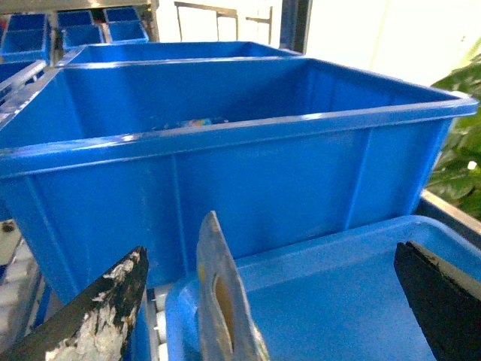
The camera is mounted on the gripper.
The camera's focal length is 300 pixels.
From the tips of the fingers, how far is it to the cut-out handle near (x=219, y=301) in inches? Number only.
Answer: 3.4
